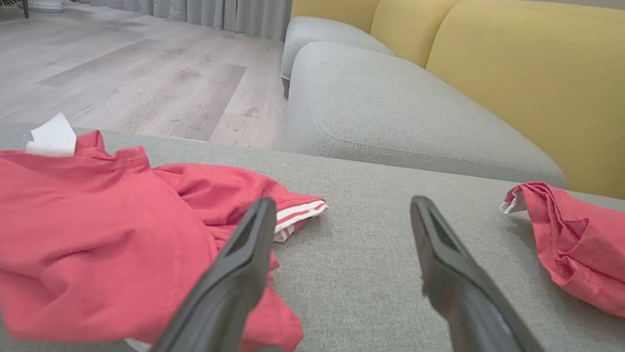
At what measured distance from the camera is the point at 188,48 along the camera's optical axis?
7.862ft

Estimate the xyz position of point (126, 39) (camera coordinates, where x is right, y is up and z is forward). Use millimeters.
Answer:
(-1188, 874, 2285)

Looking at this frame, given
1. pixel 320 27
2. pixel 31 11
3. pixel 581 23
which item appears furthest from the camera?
pixel 31 11

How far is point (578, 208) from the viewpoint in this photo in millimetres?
250

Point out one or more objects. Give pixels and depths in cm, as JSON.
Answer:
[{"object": "yellow backrest", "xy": [594, 88], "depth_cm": 67.7}]

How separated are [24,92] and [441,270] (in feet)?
5.45

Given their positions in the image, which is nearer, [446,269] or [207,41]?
[446,269]

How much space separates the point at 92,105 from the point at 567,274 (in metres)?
1.50

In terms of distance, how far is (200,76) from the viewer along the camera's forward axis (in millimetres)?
1870

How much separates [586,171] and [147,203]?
0.81 m

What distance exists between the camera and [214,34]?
3066mm

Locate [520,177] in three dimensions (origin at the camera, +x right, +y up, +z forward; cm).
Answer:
(40.0, -0.3, 62.5)

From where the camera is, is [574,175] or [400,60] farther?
[400,60]

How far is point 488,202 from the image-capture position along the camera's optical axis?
0.36 metres

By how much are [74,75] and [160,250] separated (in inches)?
68.22

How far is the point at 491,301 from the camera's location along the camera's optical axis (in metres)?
0.07

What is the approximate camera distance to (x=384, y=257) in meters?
0.25

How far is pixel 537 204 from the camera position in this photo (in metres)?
0.27
